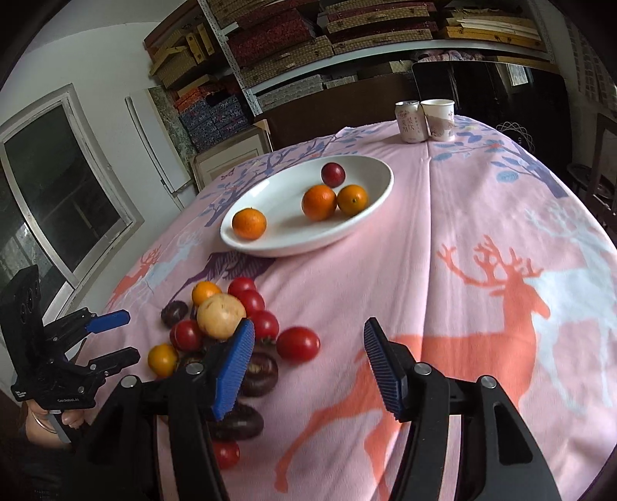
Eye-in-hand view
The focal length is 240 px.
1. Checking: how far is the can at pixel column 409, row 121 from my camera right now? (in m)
0.396 meters
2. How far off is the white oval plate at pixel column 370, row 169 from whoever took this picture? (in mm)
339 millimeters
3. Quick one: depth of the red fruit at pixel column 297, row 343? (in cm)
16.4 centimeters
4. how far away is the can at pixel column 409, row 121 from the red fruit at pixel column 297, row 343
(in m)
0.471 meters
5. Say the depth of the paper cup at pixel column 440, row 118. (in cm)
35.5 centimeters
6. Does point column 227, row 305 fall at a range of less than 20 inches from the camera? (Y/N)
Y
